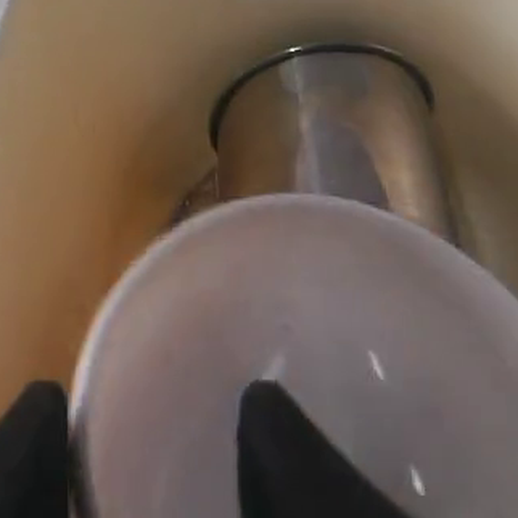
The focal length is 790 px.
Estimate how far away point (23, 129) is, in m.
0.219
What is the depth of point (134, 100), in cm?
28.1
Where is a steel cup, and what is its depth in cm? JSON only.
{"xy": [332, 137], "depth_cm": 26.7}
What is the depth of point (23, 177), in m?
0.218
